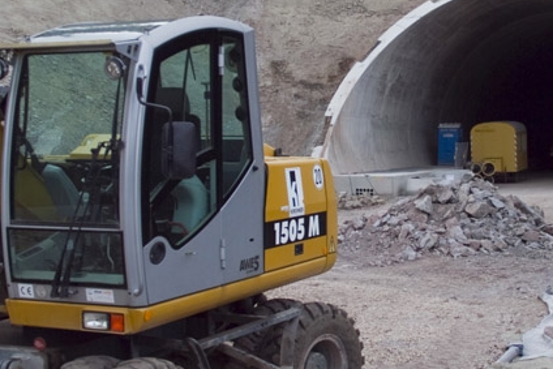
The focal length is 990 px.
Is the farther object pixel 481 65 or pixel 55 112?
pixel 481 65

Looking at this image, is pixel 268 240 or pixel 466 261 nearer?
pixel 268 240

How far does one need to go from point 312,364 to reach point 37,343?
6.66ft

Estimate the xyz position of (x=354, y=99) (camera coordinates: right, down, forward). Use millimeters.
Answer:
(1728, -1882, 22002)

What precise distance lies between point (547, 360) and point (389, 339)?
1.94 meters

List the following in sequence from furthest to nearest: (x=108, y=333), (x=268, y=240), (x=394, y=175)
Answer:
(x=394, y=175)
(x=268, y=240)
(x=108, y=333)

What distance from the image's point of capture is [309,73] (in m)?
24.4

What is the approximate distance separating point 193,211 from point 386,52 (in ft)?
57.0

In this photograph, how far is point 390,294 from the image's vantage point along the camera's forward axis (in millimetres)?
12145

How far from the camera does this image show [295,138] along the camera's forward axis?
23.2 meters

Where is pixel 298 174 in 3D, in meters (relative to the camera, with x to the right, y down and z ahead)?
(0.15, -0.07, 6.55)

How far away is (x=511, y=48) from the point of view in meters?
29.2

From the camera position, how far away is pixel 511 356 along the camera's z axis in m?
8.29

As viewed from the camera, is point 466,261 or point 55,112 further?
point 466,261

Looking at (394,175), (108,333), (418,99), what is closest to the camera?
(108,333)

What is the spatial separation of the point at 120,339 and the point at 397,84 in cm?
1877

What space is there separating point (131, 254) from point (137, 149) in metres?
0.52

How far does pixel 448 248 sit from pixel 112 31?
394 inches

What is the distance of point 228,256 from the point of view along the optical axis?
18.8 feet

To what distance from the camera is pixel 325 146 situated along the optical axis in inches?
835

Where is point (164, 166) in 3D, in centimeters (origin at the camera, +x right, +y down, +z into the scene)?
(-54, -9, 495)

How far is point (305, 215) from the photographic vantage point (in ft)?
21.6

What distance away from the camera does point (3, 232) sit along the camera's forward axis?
534 cm
